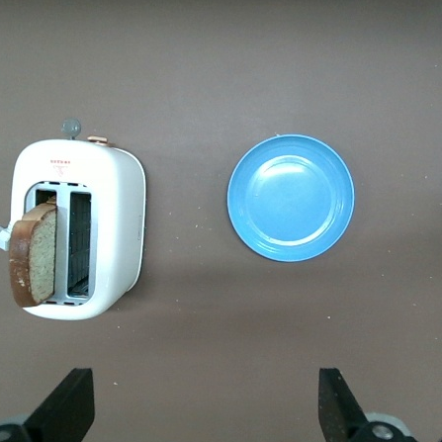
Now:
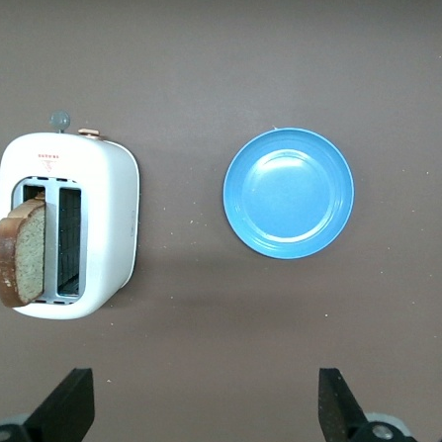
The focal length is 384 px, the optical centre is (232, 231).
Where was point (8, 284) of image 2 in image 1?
[22, 284]
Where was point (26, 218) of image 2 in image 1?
[39, 220]
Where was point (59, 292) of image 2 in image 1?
[69, 293]
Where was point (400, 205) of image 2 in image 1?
[400, 208]
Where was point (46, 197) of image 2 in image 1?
[58, 201]
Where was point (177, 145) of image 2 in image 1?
[182, 152]
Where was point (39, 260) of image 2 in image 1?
[50, 262]
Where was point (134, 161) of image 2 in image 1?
[141, 167]
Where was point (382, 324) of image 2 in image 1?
[383, 326]
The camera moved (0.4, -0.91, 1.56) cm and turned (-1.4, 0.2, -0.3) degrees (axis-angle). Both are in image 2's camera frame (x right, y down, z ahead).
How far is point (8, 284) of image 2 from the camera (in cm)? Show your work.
In image 1: (22, 284)
Lens distortion: small
Corrected for the turn = (22, 284) rotated by (1.4, -0.2, 0.3) degrees = (21, 273)
Disparity in x = 21 - 8 = 13 px
Pixels from centre = 21 - 232 = -211 px
Depth = (focal length * move right - pixels from centre * move ahead) / disparity = (384 * 0.4 - (-211) * 1.56) / 13 = (153.6 - (-329.16)) / 13 = 482.76 / 13 = 37.1 cm
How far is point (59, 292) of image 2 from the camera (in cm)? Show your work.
In image 1: (69, 293)
Lens distortion: small
Corrected for the turn = (69, 293) rotated by (1.4, -0.2, 0.3) degrees = (68, 283)
Disparity in x = 68 - 59 = 9 px, too small to triangulate
Depth: about 46.9 cm
